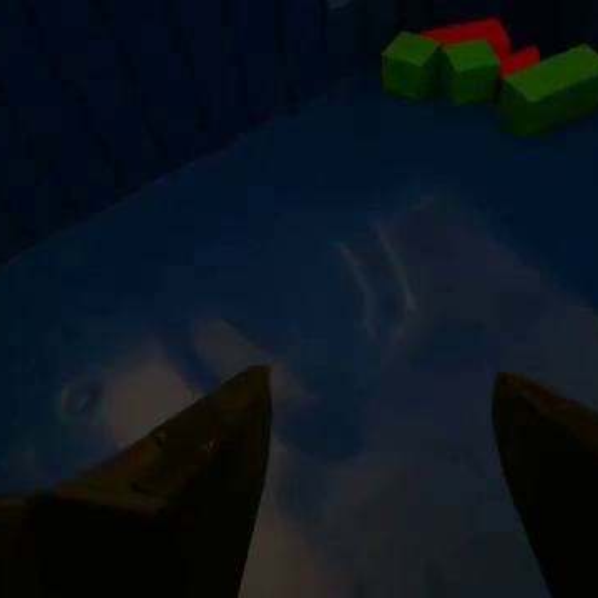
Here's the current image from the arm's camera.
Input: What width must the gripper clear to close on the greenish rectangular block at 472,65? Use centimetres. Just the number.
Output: 3.4
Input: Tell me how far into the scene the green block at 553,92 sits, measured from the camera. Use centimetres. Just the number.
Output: 32.4
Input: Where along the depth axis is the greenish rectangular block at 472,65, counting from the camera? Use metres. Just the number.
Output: 0.345
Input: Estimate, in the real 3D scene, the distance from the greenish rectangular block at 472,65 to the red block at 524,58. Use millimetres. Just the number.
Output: 41
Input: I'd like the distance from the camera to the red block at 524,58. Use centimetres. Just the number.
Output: 35.8
